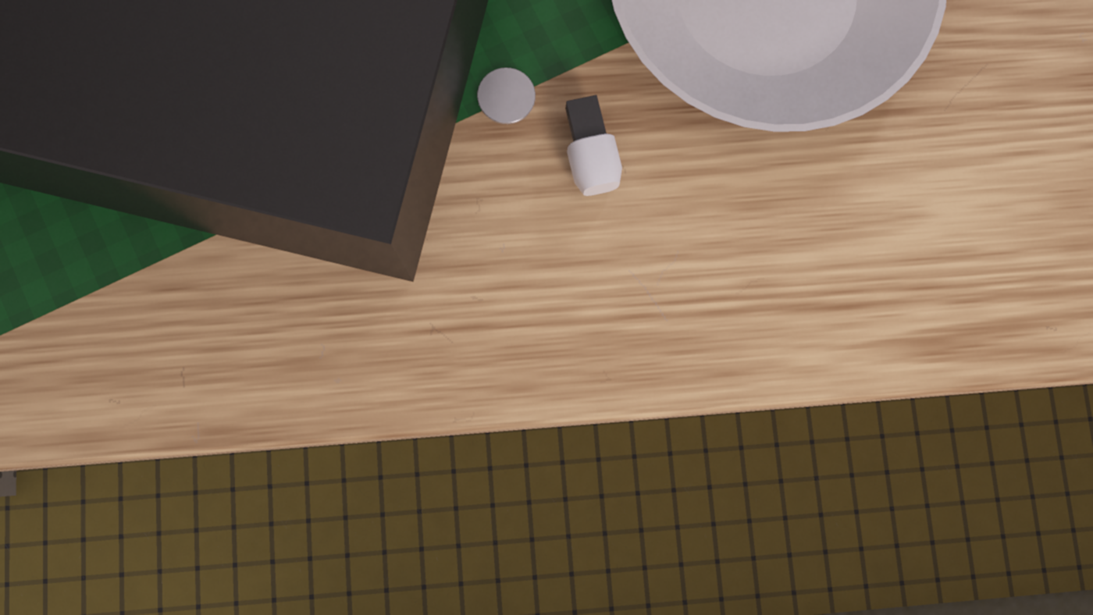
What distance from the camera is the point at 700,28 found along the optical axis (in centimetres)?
40.6

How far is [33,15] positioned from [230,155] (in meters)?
0.086

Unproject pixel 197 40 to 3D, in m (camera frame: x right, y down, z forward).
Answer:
(-0.121, -0.092, 0.327)

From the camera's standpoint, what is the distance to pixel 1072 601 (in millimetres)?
1018

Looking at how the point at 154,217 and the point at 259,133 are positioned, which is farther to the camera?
the point at 154,217

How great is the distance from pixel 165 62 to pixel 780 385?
0.862 ft

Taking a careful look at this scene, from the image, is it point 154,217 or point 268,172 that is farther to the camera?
point 154,217

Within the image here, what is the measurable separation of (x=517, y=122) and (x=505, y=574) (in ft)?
2.484

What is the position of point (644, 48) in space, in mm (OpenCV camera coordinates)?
(40, -105, 385)

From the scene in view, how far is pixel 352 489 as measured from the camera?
106.6cm

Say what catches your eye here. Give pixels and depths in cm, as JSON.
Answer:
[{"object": "coin", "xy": [506, 95], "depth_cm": 40.1}]

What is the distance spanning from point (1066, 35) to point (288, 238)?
13.54 inches

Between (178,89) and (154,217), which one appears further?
(154,217)

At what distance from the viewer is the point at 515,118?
1.311 feet

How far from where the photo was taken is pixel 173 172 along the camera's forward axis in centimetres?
31.9

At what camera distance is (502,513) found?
41.99 inches

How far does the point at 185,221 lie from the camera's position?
374 mm

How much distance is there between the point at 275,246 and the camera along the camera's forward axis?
0.381 m
